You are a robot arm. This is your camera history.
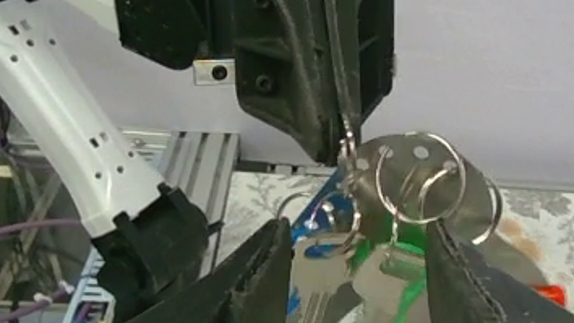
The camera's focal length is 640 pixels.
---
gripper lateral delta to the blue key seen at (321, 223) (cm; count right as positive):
-1.0
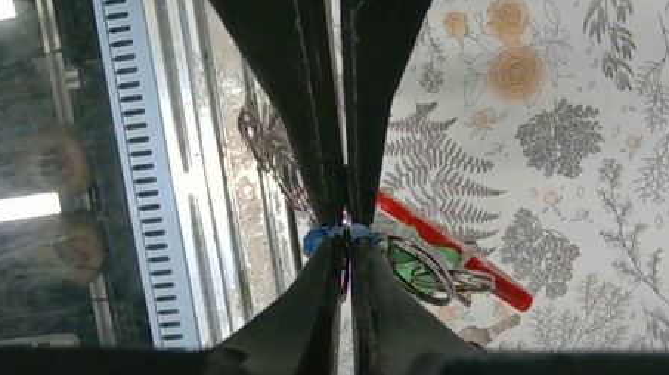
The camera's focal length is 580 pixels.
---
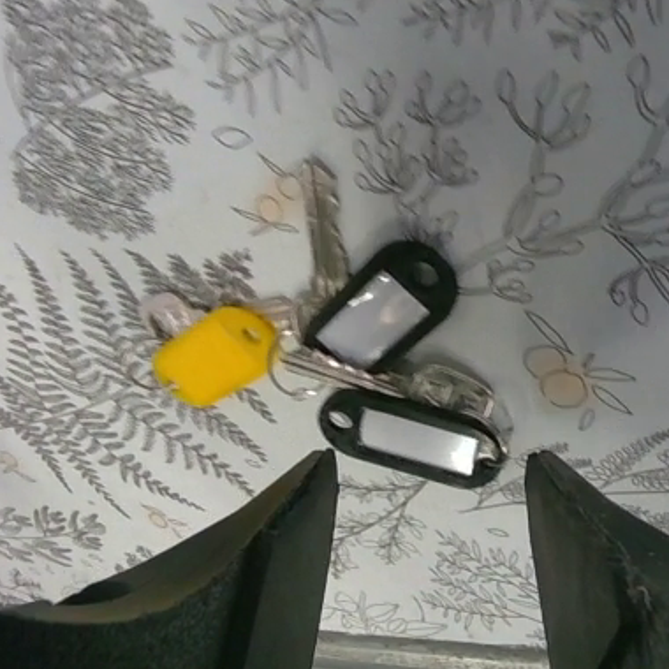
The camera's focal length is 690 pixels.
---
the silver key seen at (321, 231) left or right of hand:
left
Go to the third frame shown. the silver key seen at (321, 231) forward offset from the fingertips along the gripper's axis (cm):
4.6
